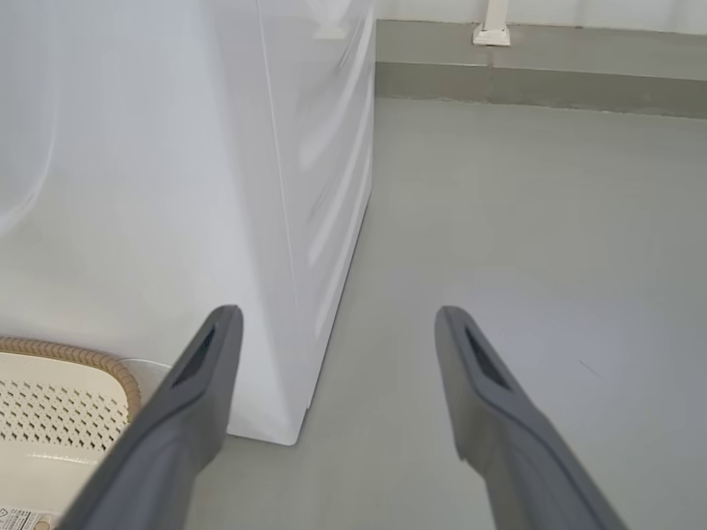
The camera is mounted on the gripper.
> Given the point at (457,209) and the washing machine @ (134,132), return the one closer to the camera. Return JSON.
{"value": "washing machine @ (134,132)"}
> how far is it the point at (457,209) to the point at (152,192)
Give it in cm. Return JSON.
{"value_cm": 50.5}
> Please report the distance between the lens and the point at (24,9). Give it in cm. Return JSON.
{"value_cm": 19.1}
> am i right that the point at (152,192) is further from camera than the point at (412,315)
Return JSON.
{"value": false}
> Depth to the point at (365,119), please. Give it in cm. Return JSON.
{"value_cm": 53.9}
> In three-dimensional space, how far apart are the washing machine @ (134,132) and the point at (314,213) (cm)? Return JSON.
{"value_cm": 17.2}
> Let me know how far beyond the point at (265,126) the point at (314,213) sits along the viewing direction. Give it in cm. Return JSON.
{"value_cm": 12.8}
